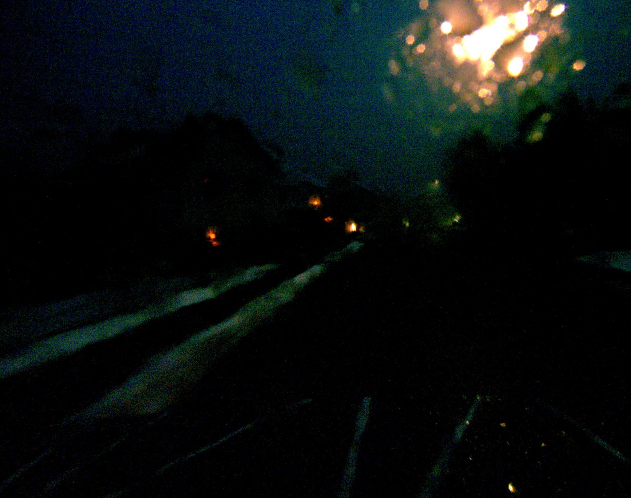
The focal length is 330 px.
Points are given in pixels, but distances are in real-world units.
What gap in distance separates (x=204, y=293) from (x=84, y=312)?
2.46 metres

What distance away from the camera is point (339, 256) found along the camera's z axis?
633 inches

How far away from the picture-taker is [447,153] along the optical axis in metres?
42.1

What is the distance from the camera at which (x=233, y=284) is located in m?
9.74

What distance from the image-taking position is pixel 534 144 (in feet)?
85.0

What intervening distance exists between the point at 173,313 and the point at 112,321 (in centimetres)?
93

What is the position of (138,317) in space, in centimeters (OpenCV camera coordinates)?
(-313, 123, 670)

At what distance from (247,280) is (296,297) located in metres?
2.72

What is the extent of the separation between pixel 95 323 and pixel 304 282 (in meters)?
4.83

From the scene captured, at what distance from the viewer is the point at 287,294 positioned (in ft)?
26.8

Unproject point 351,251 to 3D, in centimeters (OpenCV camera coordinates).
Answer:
(212, 14, 1896)

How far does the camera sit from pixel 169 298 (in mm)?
7933

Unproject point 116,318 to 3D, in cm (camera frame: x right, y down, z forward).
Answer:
(-329, 115, 629)

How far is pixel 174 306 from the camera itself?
7.29m

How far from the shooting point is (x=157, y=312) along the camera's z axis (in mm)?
6912

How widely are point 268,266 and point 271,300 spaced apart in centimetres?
544

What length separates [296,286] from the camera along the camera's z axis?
29.9ft
